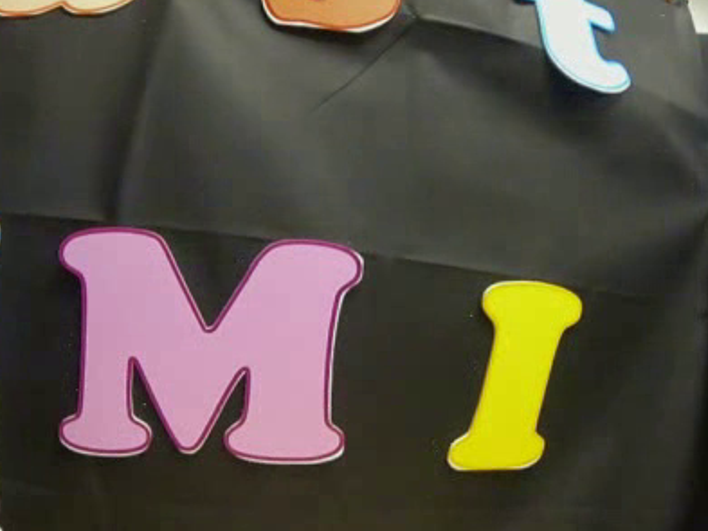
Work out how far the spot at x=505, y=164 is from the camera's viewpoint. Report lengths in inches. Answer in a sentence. The picture puts the spot at x=505, y=164 at a depth of 34.1 inches.
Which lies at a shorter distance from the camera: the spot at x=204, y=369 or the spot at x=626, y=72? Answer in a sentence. Comparing the spot at x=204, y=369 with the spot at x=626, y=72, the nearer to the camera is the spot at x=204, y=369.
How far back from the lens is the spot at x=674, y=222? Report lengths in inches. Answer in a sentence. Seen from the camera, the spot at x=674, y=222 lies at a depth of 37.5 inches.
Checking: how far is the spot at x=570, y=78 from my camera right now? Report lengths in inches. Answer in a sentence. From the lens, the spot at x=570, y=78 is about 37.4 inches away.
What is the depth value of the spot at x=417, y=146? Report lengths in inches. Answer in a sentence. Along the camera's viewing axis, the spot at x=417, y=146 is 32.7 inches out.
